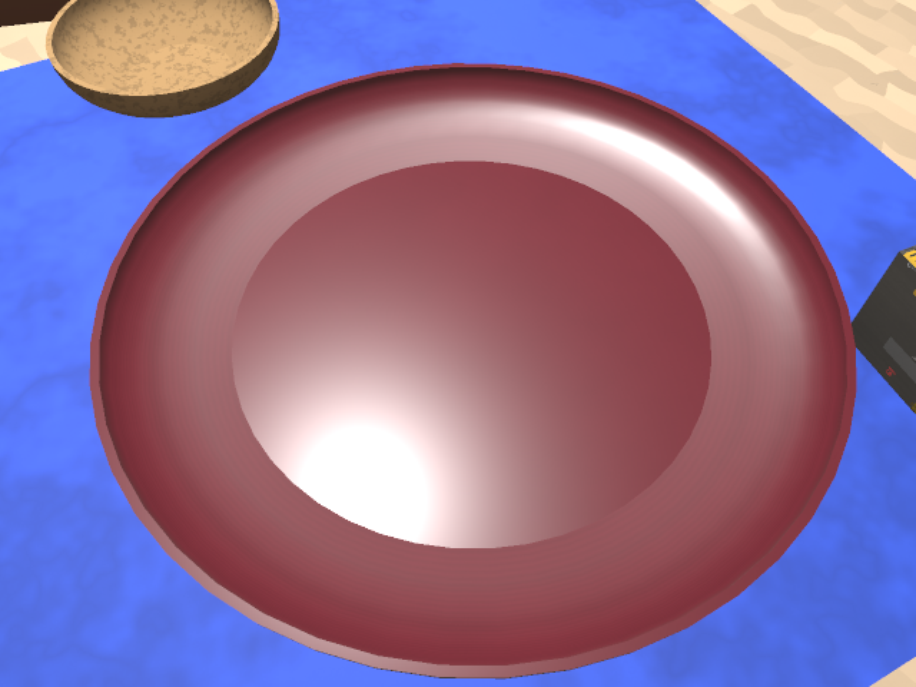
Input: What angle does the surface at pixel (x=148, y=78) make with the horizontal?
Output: 0°
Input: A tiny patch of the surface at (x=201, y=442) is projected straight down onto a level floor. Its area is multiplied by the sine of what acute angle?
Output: 74°
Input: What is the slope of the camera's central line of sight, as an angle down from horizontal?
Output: 54°
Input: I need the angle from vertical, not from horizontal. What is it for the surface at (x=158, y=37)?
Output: 64°
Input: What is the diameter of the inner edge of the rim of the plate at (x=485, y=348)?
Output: 27 cm
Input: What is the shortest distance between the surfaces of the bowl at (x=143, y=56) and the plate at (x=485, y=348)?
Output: 2 cm
